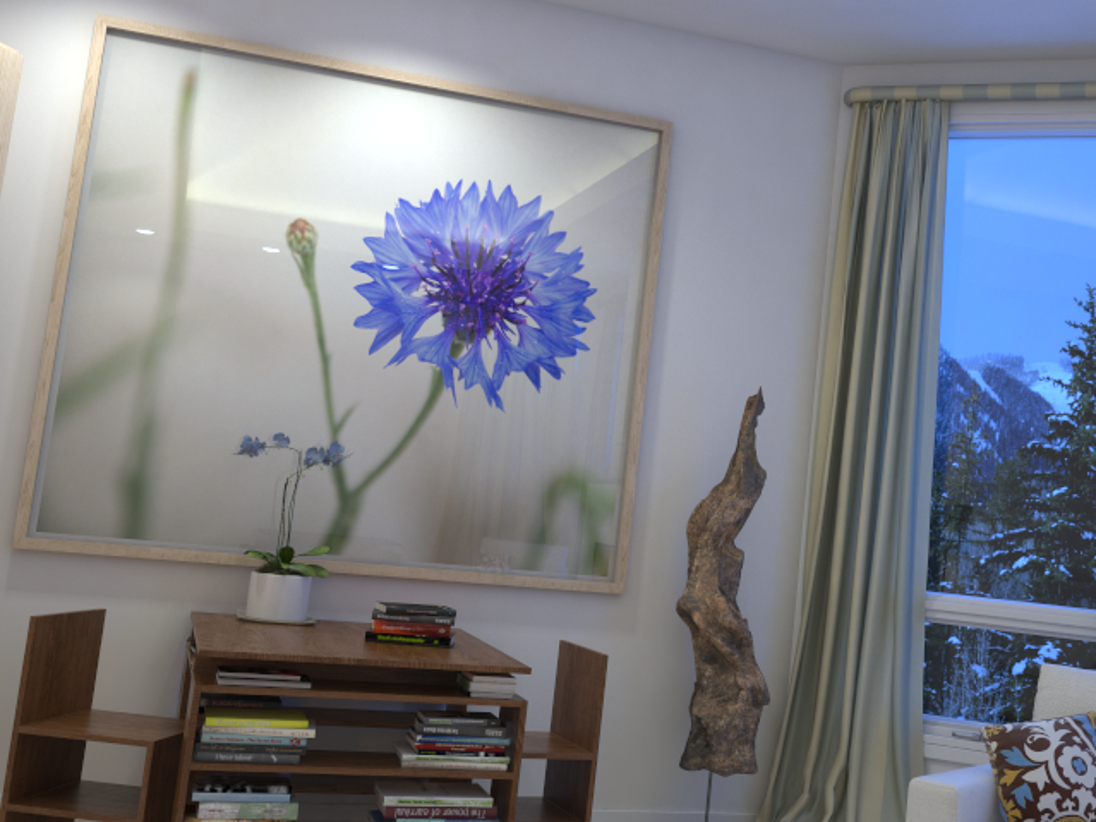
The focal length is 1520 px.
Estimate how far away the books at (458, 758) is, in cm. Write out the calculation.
Opposite edges: (393, 748), (504, 768)
Real span ≈ 26.6 cm
Span in pixels = sqrt((504 - 393)^2 + (768 - 748)^2) = 113 px
Depth = focal length * real span / span in pixels = 1520 * 26.6 / 113 = 357.8 cm
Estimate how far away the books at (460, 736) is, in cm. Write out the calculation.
Opposite edges: (411, 734), (510, 735)
Real span ≈ 23.5 cm
Span in pixels = sqrt((510 - 411)^2 + (735 - 734)^2) = 99 px
Depth = focal length * real span / span in pixels = 1520 * 23.5 / 99 = 360.8 cm
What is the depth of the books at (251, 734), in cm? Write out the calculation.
Opposite edges: (200, 733), (315, 735)
Real span ≈ 25.8 cm
Span in pixels = sqrt((315 - 200)^2 + (735 - 733)^2) = 115 px
Depth = focal length * real span / span in pixels = 1520 * 25.8 / 115 = 341.0 cm
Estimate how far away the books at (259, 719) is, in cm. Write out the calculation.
Opposite edges: (204, 717), (307, 719)
Real span ≈ 23.4 cm
Span in pixels = sqrt((307 - 204)^2 + (719 - 717)^2) = 103 px
Depth = focal length * real span / span in pixels = 1520 * 23.4 / 103 = 345.3 cm
